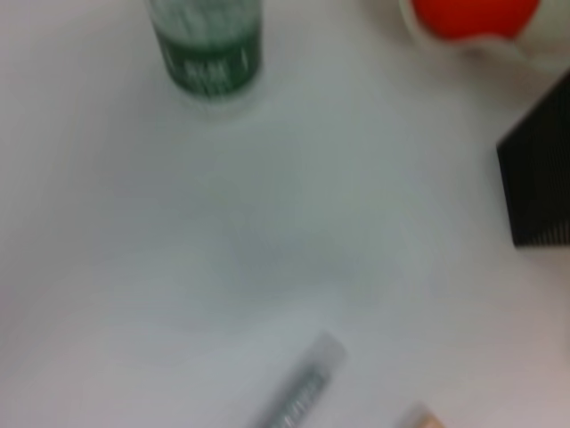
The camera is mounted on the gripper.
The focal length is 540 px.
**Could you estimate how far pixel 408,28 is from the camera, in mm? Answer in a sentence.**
Pixel 408,28 appears at a camera distance of 387 millimeters.

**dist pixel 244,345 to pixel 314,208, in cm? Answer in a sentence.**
The distance separating pixel 244,345 and pixel 314,208 is roughly 9.4 centimeters.

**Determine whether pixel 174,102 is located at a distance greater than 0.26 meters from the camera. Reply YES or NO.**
YES

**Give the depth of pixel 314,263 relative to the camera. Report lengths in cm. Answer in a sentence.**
Pixel 314,263 sits 32.5 centimeters from the camera.

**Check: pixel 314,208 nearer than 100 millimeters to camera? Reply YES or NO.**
NO

